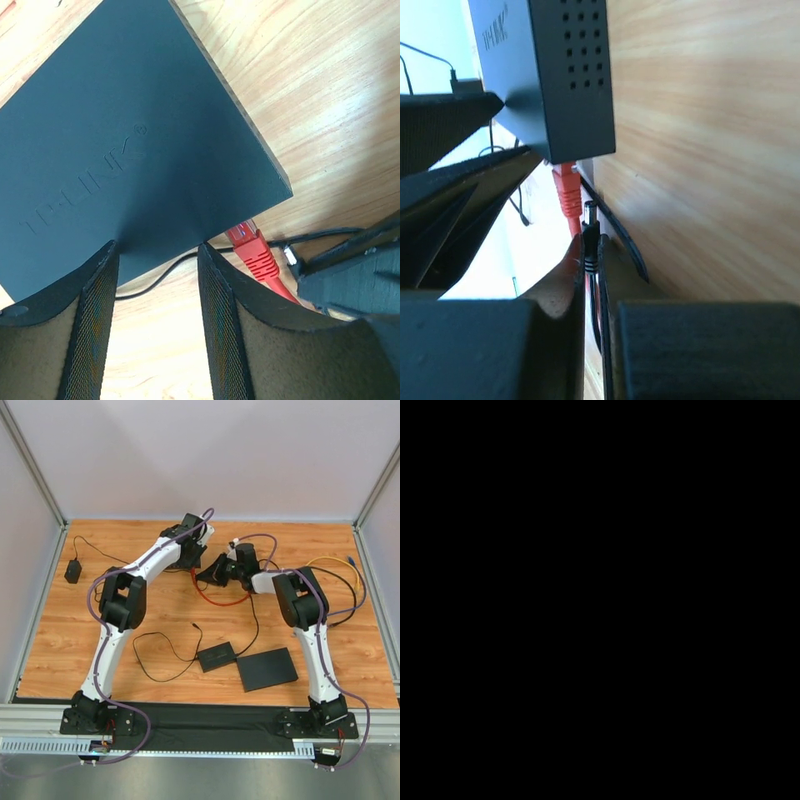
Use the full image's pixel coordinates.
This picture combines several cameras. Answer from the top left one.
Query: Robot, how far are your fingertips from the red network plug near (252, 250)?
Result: 4.2 cm
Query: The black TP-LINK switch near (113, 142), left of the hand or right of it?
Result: left
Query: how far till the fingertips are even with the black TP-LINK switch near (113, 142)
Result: 2.4 cm
